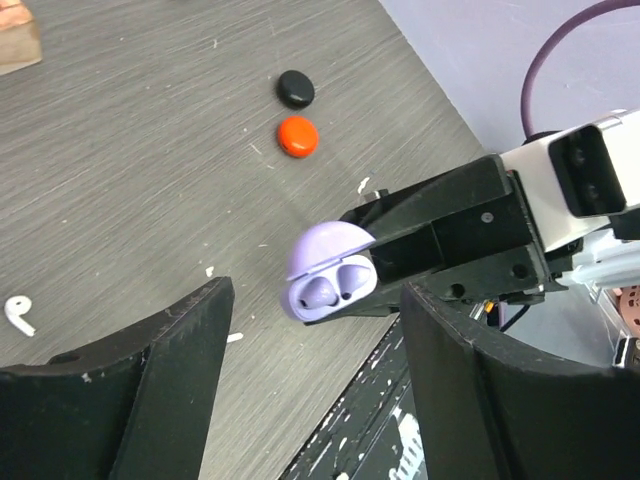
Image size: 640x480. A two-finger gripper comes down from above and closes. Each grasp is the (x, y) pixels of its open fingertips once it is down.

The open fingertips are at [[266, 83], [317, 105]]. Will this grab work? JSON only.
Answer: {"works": true}

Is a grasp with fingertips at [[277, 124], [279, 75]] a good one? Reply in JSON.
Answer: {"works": false, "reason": "blocked"}

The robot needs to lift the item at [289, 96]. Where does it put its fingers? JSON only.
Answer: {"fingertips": [[270, 74], [314, 111]]}

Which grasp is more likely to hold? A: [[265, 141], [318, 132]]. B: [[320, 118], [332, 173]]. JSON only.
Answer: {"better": "A", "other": "misses"}

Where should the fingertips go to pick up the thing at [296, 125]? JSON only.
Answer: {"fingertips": [[273, 119], [315, 160]]}

